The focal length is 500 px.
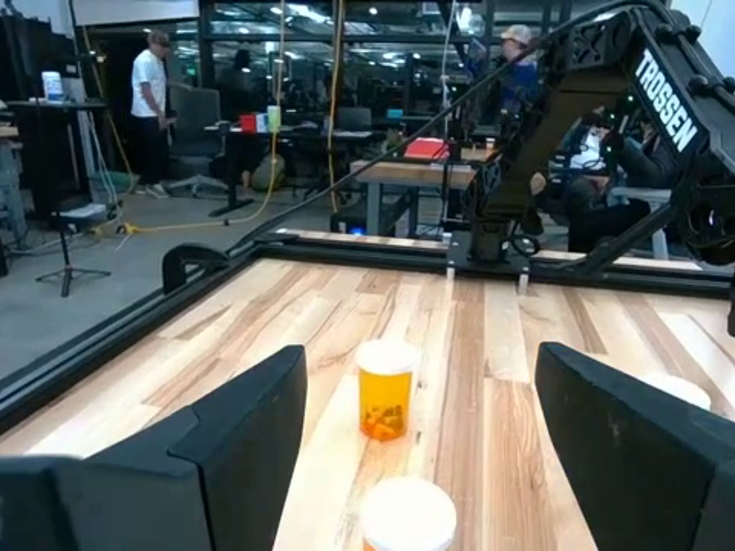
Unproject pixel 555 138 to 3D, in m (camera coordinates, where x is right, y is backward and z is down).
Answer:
(0.211, -0.551, -0.154)

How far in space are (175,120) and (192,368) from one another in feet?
13.27

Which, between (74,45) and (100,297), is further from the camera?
(74,45)

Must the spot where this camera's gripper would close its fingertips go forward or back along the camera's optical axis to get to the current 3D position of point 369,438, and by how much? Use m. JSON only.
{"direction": "forward", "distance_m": 0.278}

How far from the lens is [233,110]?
424.8 cm

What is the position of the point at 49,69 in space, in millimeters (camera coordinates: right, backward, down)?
(-2145, -3399, -1392)

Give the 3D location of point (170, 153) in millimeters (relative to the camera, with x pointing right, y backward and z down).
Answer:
(-1606, -4102, -995)

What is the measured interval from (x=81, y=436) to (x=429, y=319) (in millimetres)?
378

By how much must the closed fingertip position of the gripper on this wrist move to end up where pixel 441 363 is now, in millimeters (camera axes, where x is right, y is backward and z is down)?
(62, -393, 69)

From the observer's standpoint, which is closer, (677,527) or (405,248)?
(677,527)

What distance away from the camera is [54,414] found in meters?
0.40

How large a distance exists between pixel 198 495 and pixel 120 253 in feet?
12.36

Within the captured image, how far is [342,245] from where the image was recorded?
2.802 ft

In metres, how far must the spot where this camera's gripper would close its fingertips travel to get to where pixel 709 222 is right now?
0.26

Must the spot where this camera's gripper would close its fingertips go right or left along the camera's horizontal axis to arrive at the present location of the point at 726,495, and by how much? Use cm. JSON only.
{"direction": "right", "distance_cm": 2.7}

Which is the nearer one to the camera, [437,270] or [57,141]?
[437,270]

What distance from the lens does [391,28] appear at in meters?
3.93

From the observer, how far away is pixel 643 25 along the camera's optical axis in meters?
0.37

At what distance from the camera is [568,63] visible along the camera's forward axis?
0.45 m

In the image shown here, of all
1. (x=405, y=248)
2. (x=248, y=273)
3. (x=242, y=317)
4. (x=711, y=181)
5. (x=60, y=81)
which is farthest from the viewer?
(x=60, y=81)

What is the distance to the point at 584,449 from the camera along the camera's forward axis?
8.4 centimetres

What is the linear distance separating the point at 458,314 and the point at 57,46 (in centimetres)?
391.4

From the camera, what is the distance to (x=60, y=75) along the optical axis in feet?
11.03

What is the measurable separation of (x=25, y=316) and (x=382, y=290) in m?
2.54

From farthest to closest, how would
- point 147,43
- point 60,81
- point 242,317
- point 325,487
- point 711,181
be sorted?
point 147,43 → point 60,81 → point 242,317 → point 325,487 → point 711,181

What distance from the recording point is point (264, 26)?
408.7 cm

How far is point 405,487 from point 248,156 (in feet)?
13.23
